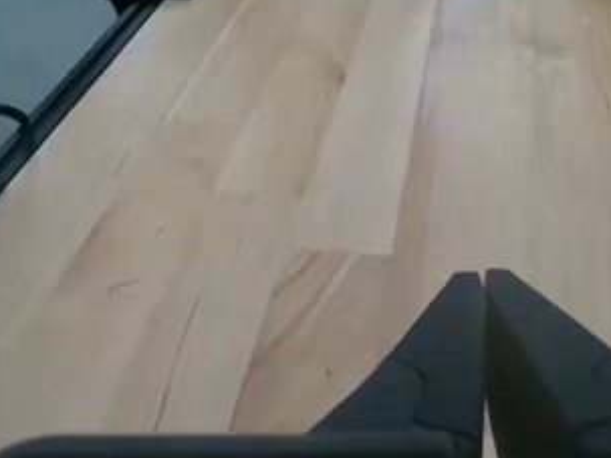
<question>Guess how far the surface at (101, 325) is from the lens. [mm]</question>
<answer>280 millimetres or so.</answer>
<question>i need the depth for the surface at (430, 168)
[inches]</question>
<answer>It's 12.7 inches away.</answer>
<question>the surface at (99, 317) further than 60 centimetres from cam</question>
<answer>no</answer>
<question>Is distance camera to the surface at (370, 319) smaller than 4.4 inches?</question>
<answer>no</answer>
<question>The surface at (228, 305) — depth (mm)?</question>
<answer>279 millimetres.</answer>
